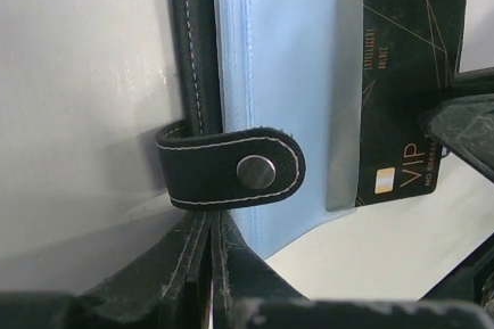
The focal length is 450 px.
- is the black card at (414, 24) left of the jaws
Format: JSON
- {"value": false}
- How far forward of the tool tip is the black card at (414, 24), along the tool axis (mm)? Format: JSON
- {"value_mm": 57}
